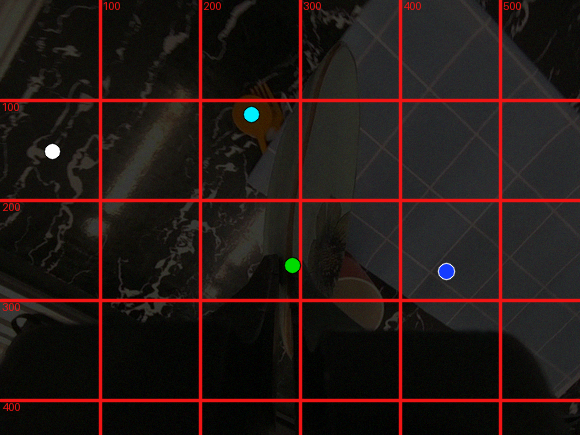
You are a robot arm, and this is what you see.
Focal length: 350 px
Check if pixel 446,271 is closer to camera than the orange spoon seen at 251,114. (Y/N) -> N
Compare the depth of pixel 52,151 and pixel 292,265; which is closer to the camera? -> pixel 292,265
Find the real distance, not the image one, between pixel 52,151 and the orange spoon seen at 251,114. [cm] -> 21.5
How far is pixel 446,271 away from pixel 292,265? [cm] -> 39.5
